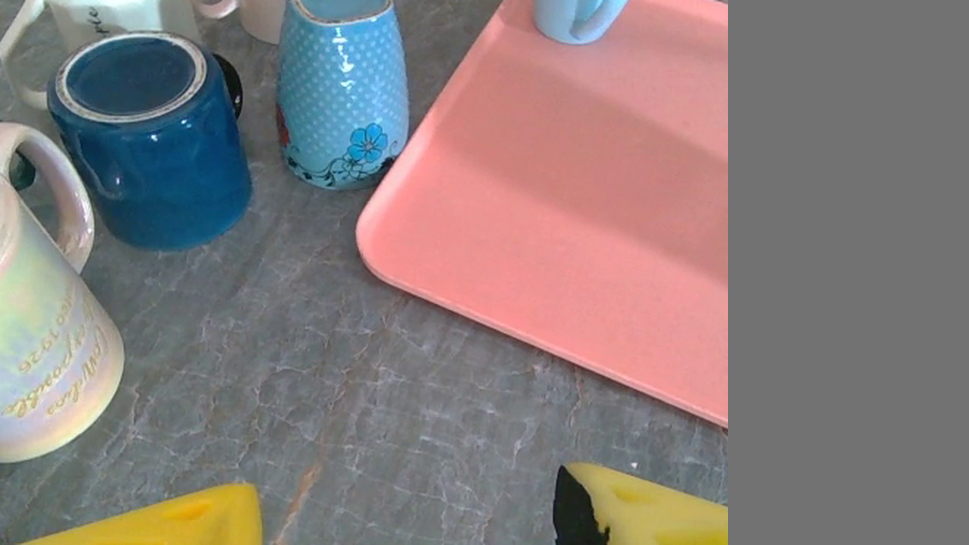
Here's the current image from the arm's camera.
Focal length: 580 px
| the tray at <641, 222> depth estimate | 348 mm |
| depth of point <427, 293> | 306 mm |
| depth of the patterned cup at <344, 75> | 302 mm |
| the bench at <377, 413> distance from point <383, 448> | 18 mm |
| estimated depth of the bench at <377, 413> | 281 mm |
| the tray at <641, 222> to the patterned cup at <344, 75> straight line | 200 mm |
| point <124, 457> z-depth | 269 mm |
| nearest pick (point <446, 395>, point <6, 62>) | Point <446, 395> |
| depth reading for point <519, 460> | 268 mm |
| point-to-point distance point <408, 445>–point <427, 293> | 80 mm |
